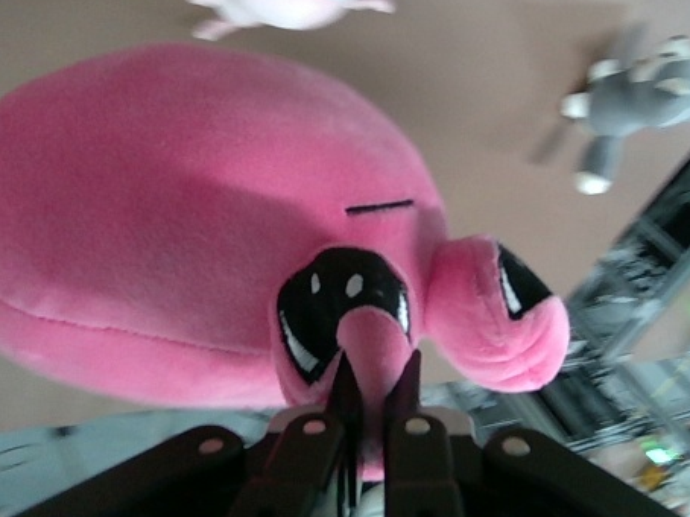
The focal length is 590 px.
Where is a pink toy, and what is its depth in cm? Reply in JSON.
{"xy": [174, 224], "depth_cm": 17.8}
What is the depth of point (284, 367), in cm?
16.1
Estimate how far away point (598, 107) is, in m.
0.94
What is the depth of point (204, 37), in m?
0.58
